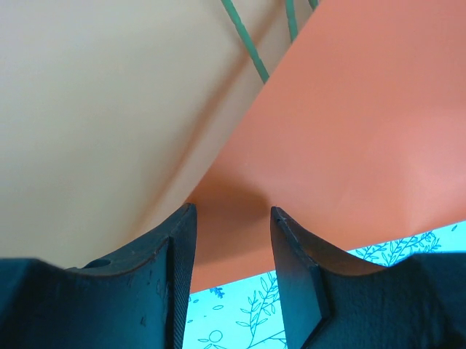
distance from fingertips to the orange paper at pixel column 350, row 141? 7.7 centimetres
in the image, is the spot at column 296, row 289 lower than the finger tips yes
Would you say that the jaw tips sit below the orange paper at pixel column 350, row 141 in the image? yes
